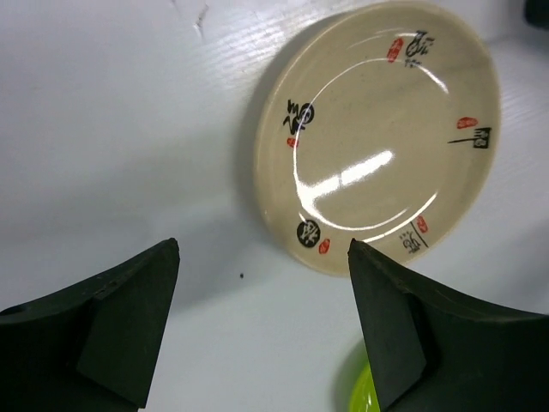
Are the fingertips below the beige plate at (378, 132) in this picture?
yes
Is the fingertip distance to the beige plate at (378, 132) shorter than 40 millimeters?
no
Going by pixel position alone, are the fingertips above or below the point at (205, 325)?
above
